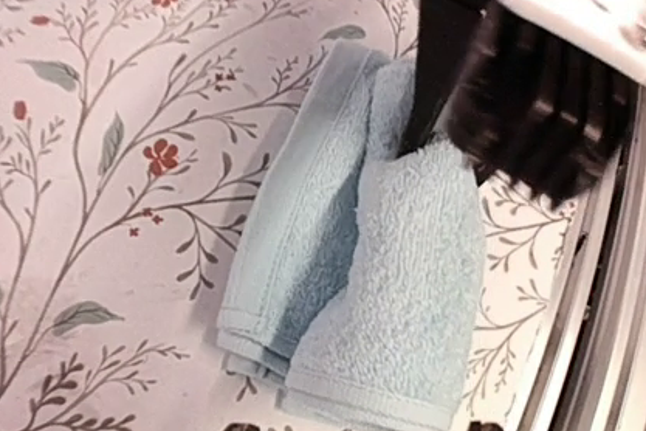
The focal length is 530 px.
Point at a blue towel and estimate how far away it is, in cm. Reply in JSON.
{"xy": [364, 341], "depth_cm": 14.8}
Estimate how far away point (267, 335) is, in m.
0.174
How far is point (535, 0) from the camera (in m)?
0.090
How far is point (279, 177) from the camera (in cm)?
20.1
